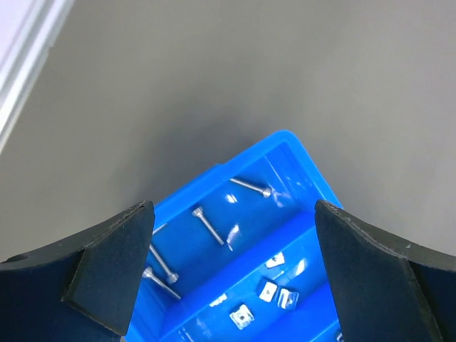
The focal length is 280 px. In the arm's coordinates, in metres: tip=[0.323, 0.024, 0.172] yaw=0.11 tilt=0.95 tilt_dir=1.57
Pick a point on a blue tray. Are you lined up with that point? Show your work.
Blue tray: pixel (258, 227)
Where the gripper would land if lowered straight down: (214, 199)
Offset right in the image ≈ 0.049 m
Offset up in the image ≈ -0.031 m
Image right, in the arm's axes = (cos(yaw), sin(yaw)) = (cos(0.11), sin(0.11)) = (0.994, 0.110)
Image up, in the arm's axes = (-sin(yaw), cos(yaw)) = (-0.110, 0.994)
Move = offset right × image right + offset up × image up = 0.049 × (0.994, 0.110) + (-0.031) × (-0.110, 0.994) = (0.052, -0.025) m
Target = tip + move = (0.323, 0.024) + (0.052, -0.025) = (0.375, -0.001) m
Length of the move = √(0.052² + (-0.025)²) = 0.058 m
Lined up (within 0.02 m)? 0.058 ≥ 0.02, so no
